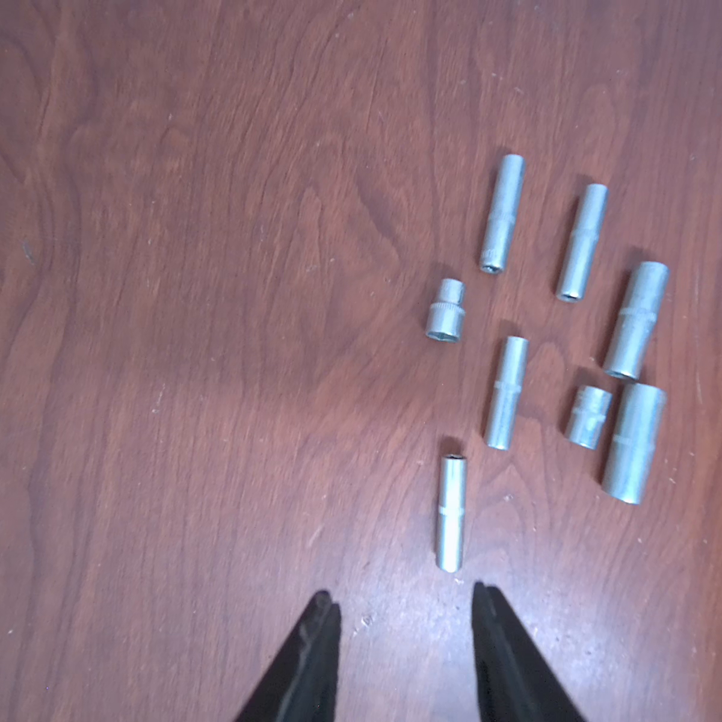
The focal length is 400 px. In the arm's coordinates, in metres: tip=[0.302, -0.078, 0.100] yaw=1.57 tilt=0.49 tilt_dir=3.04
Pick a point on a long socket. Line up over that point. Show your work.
Long socket: pixel (452, 521)
Going straight down, the gripper lands at: (403, 485)
Gap right in the picture ≈ 0.021 m
Gap up in the picture ≈ -0.013 m
Picture right, in the arm's axes = (cos(yaw), sin(yaw)) = (cos(1.57), sin(1.57)) = (0.001, 1.000)
Picture up, in the arm's axes = (-sin(yaw), cos(yaw)) = (-1.000, 0.001)
Move = gap right × picture right + gap up × picture up = 0.021 × (0.001, 1.000) + (-0.013) × (-1.000, 0.001) = (0.013, 0.021) m
Goal = tip + move = (0.302, -0.078) + (0.013, 0.021) = (0.315, -0.057) m
Distance to move = √(0.013² + 0.021²) = 0.025 m
Lined up to begin with (within 0.02 m)? 0.025 ≥ 0.02, so no
